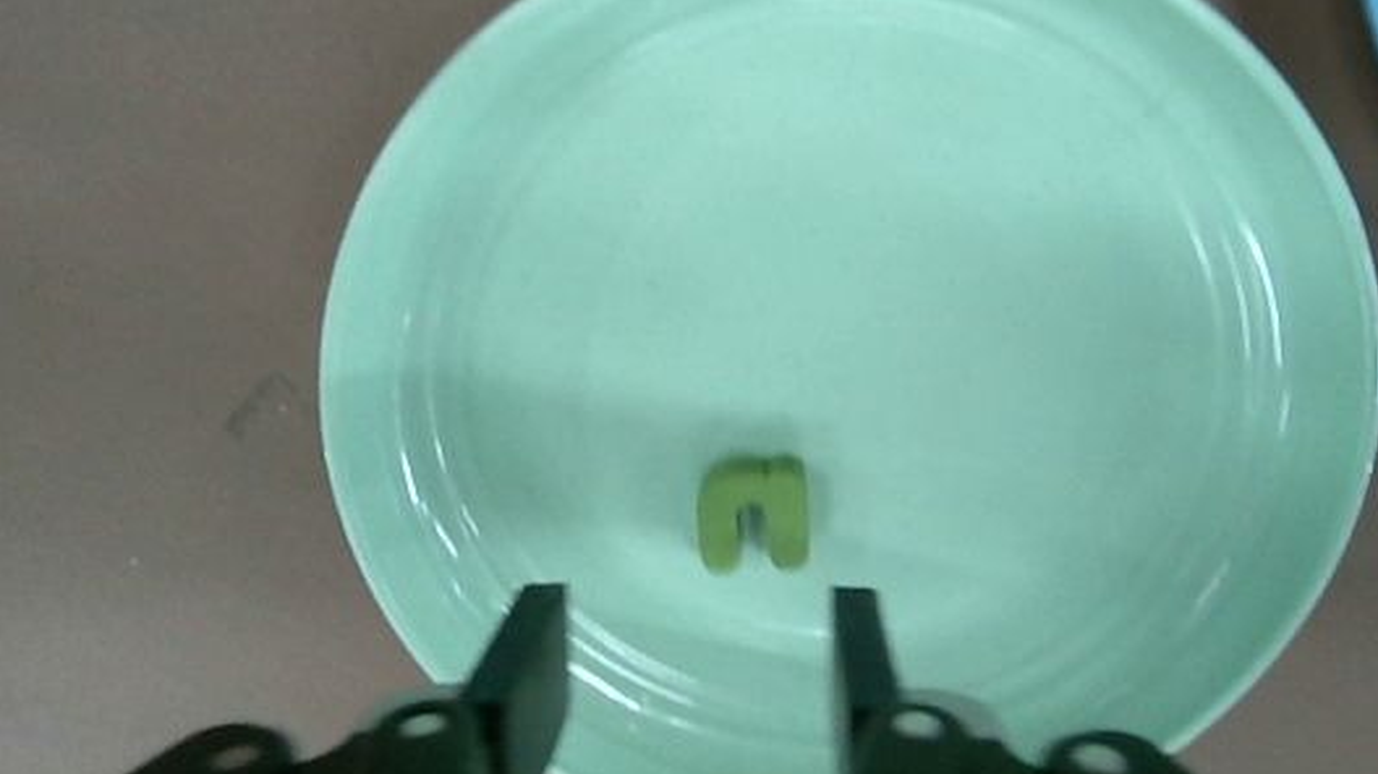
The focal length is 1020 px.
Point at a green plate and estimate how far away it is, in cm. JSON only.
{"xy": [960, 126], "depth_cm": 19.3}
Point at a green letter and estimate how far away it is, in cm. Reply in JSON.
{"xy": [751, 482], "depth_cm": 20.9}
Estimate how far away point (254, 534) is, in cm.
23.0
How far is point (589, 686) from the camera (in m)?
0.226
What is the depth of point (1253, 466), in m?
0.208
